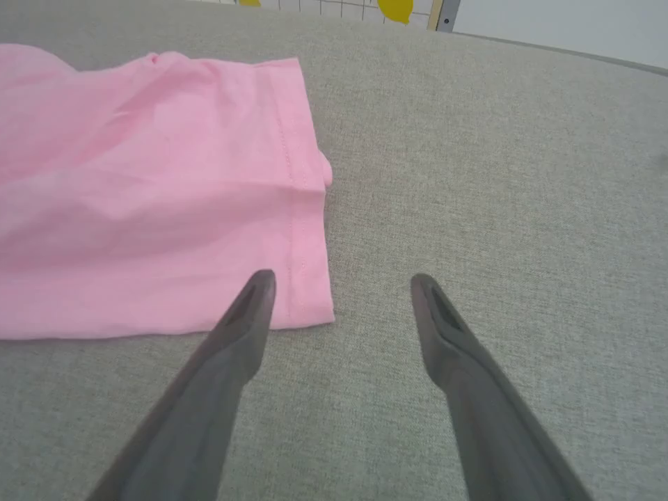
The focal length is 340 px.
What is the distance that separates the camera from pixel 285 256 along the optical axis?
15.9 cm

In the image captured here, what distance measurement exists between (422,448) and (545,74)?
296mm

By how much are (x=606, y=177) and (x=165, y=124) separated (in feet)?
0.812

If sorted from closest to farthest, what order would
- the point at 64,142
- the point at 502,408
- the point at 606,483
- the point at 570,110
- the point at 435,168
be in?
the point at 502,408 → the point at 606,483 → the point at 64,142 → the point at 435,168 → the point at 570,110

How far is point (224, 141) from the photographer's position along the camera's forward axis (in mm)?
158

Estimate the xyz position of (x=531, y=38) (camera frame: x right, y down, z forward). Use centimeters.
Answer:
(51.5, -55.1, 87.2)

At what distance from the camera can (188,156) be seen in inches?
6.00

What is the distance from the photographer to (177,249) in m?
0.159

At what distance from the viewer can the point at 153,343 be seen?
0.148 metres

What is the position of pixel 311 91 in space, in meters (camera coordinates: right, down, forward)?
(-0.016, -0.111, 0.237)

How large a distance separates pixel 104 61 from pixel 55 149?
150mm

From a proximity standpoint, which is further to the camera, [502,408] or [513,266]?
[513,266]

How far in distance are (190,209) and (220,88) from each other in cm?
6.8

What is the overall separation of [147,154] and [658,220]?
268mm

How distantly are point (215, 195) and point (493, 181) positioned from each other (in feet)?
0.493

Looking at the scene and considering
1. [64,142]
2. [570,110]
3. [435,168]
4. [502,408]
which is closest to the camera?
[502,408]

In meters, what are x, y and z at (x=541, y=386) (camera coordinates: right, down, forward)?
(0.084, 0.056, 0.139)

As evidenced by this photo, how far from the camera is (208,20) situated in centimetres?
30.0

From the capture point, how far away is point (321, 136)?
0.687 ft

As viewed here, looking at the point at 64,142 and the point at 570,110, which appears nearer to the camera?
the point at 64,142

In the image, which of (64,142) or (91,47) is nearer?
(64,142)

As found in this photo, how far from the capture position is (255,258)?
160 millimetres

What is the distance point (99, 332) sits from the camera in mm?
146
